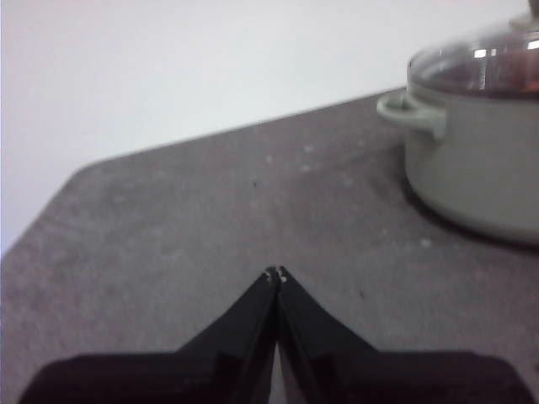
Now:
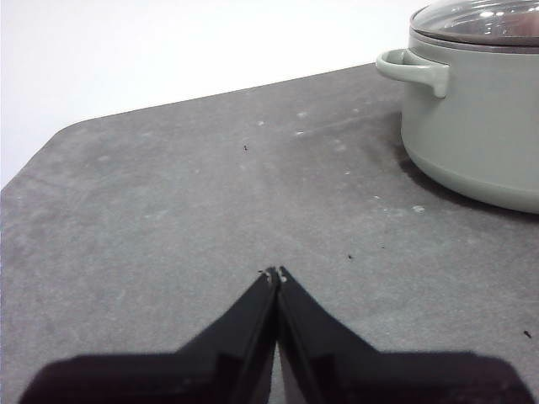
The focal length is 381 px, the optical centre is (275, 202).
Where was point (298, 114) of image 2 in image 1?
[305, 149]
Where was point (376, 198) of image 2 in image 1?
[384, 233]
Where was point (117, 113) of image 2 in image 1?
[130, 152]
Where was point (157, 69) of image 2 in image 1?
[168, 110]
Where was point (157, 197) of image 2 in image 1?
[172, 237]
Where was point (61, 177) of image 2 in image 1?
[79, 219]
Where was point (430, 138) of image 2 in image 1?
[433, 175]
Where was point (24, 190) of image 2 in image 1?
[43, 233]
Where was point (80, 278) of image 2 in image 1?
[101, 321]
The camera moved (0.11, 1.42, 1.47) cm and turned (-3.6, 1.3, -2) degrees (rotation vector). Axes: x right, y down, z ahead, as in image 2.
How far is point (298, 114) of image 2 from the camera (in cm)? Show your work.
Same point in image 1: (305, 149)
Lens distortion: small
Corrected for the turn = (305, 149) rotated by (3.6, -1.3, 2) degrees = (299, 125)
Disparity in y = 125 - 114 = 11 px
Pixels from centre = 125 - 202 = -77 px
Depth = (focal length * move down - pixels from centre * move ahead) / disparity = (381 * 1.42 - (-77) * 1.47) / 11 = (541.02 - (-113.19)) / 11 = 654.21 / 11 = 59.5 cm
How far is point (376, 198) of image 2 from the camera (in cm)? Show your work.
Same point in image 1: (384, 233)
Lens distortion: small
Corrected for the turn = (384, 233) rotated by (3.6, -1.3, 2) degrees = (374, 212)
Disparity in y = 212 - 198 = 14 px
Pixels from centre = 212 - 202 = 10 px
Depth = (focal length * move down - pixels from centre * move ahead) / disparity = (381 * 1.42 - 10 * 1.47) / 14 = (541.02 - 14.7) / 14 = 526.32 / 14 = 37.6 cm
